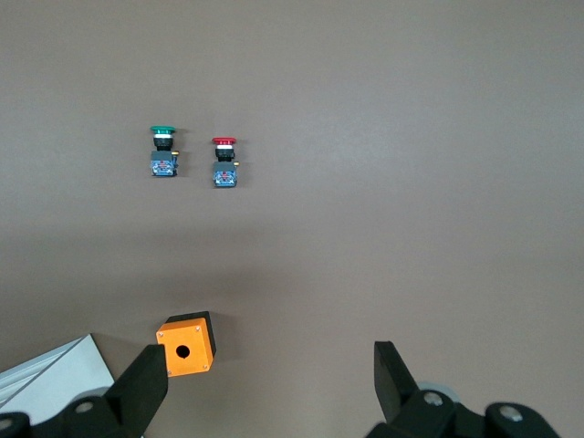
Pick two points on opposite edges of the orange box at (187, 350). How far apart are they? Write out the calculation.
Actual size ≈ 9.8 cm
Edges: (181, 314), (192, 373)
Size in pixels = sqrt((192 - 181)^2 + (373 - 314)^2) = 60 px
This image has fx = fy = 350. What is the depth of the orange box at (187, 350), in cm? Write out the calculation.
Distance = focal length * actual size / size in pixels = 350 * 9.8 / 60 = 57.2 cm
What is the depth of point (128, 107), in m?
0.571
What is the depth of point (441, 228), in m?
0.609
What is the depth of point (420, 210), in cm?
60.5
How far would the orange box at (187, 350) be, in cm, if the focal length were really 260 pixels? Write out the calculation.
Distance = focal length * actual size / size in pixels = 260 * 9.8 / 60 = 42.5 cm
